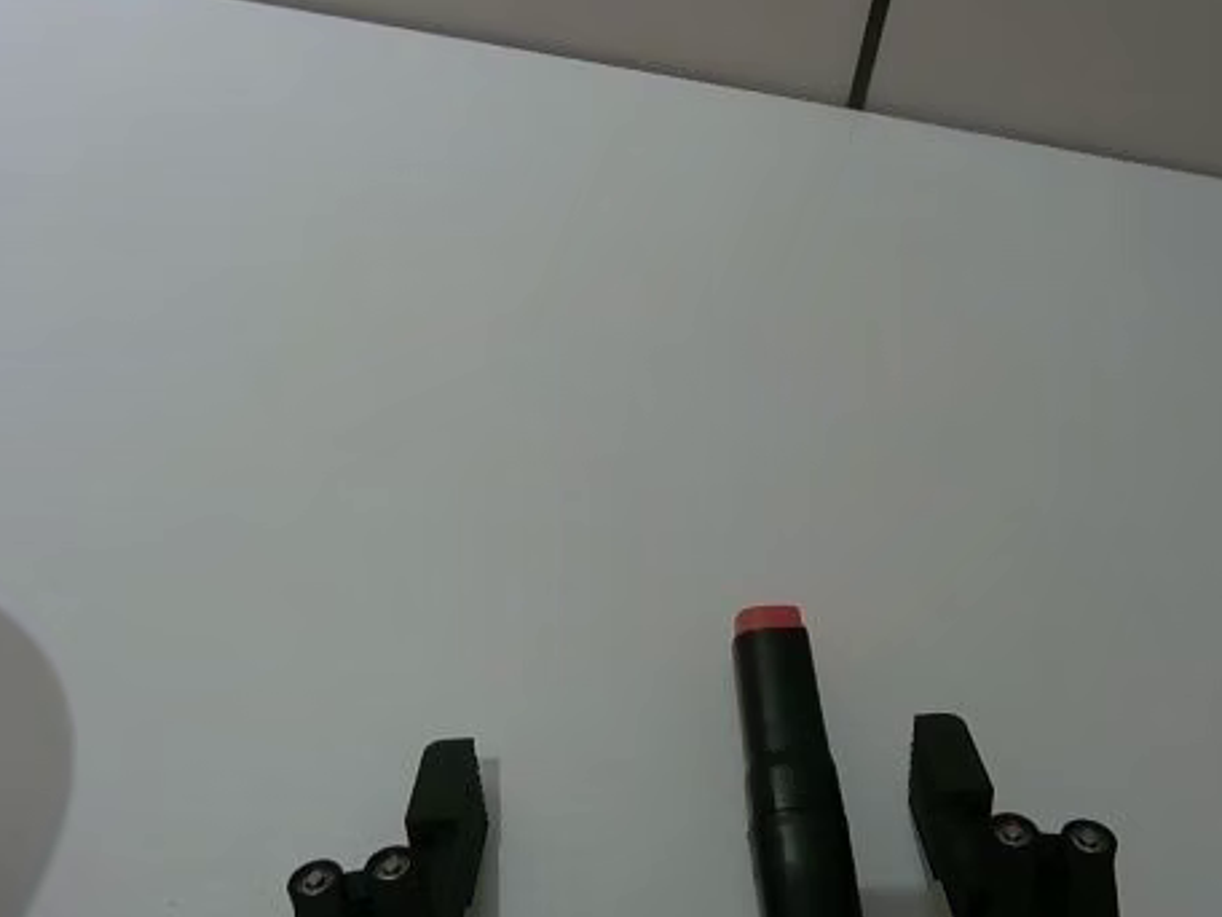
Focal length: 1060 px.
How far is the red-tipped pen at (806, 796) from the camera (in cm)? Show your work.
Actual size ~ 1.5 cm
Endpoints: (747, 807), (840, 791)
Apparent size = sqrt((840 - 747)**2 + (807 - 791)**2) = 94 px
Distance = focal length * actual size / apparent size = 1060 * 1.5 / 94 = 16.9 cm
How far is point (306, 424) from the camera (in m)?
0.237
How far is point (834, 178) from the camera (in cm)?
28.2
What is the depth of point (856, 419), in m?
0.243
